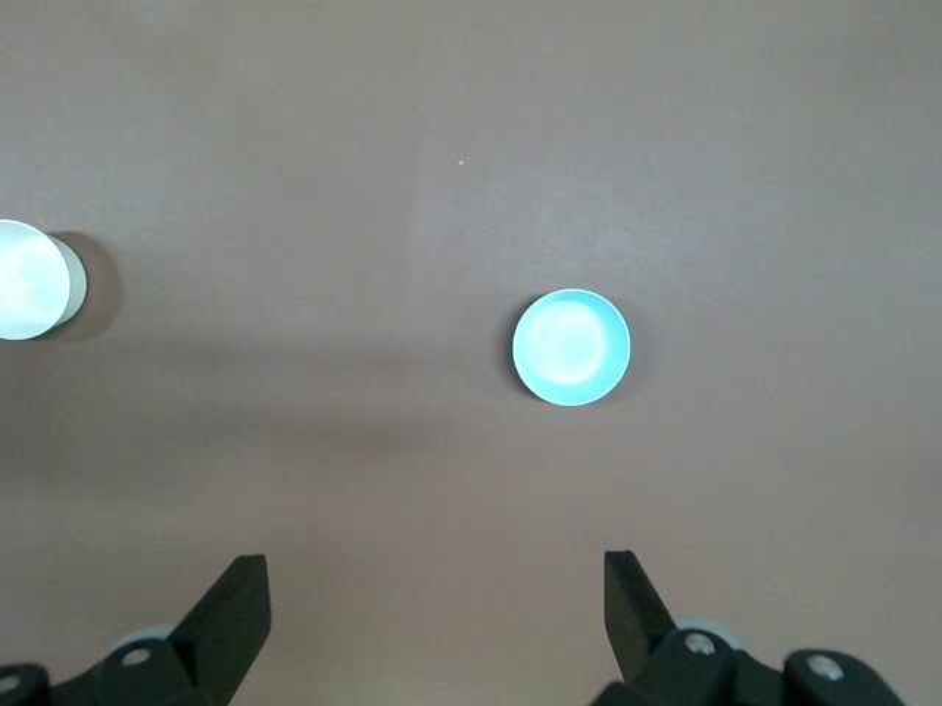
[request] Suppose the white bowl located at (44, 286) moved straight down the image without any sideways drift. Would it end up in the right half of the frame?
[reply] No.
[request] Seen through the front of a slide of this image, which side holds the white bowl located at (44, 286), left or right?
[reply] Left.
